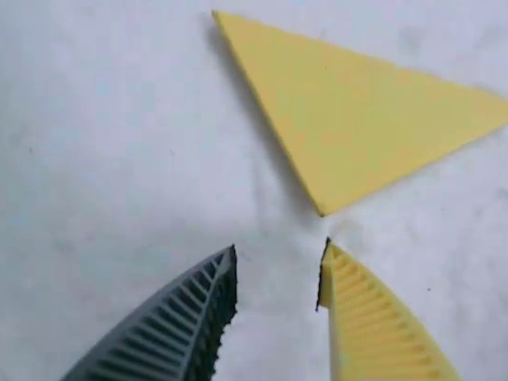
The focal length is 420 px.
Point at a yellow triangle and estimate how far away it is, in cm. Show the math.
Pixel: (358, 120)
Edges: (325, 214), (372, 57)
Apparent size = √((372 - 325)² + (214 - 57)²) = 164 px
Physical size ≈ 4.8 cm
Distance = focal length · physical size / apparent size = 420 · 4.8 / 164 = 12.3 cm
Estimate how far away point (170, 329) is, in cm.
9.1
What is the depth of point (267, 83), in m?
0.126
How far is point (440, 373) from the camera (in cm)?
8.3
